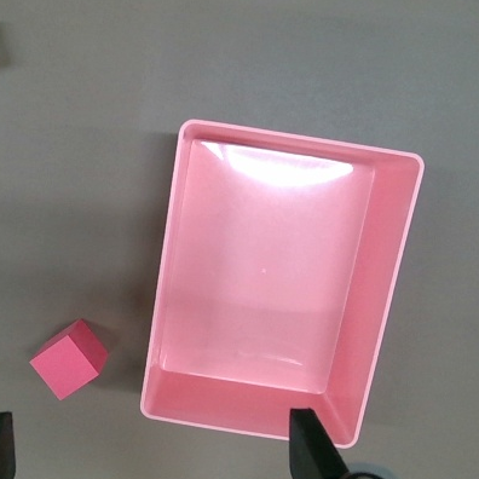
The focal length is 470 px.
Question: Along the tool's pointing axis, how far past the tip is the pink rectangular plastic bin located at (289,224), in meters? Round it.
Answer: Close to 0.40 m.

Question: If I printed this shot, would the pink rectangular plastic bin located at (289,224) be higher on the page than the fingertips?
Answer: Yes.

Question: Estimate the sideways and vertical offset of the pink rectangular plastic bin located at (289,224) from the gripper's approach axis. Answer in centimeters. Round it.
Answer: Shift 14 cm to the right and 4 cm up.

